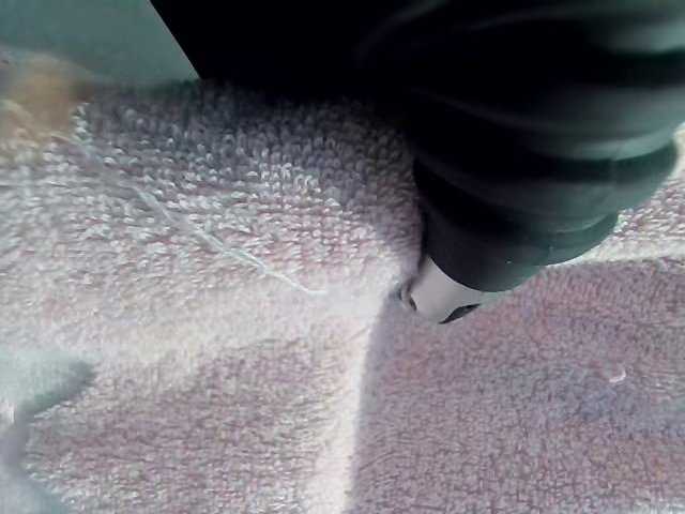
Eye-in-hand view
Input: which is nearer, pixel (17,70) or pixel (441,444)
Output: Pixel (17,70)
Input: closer to camera: pixel (76,101) or pixel (432,406)?
Output: Pixel (76,101)
Input: Not the pixel distance, the real one: how far is pixel (20,343) from pixel (76,101)? Use centimeters. A rough figure will do.
Output: Approximately 7 cm
Input: From where this photo was taken, how far away is pixel (239,103)? Use centimeters. A rough figure will do.
Output: Approximately 7 cm
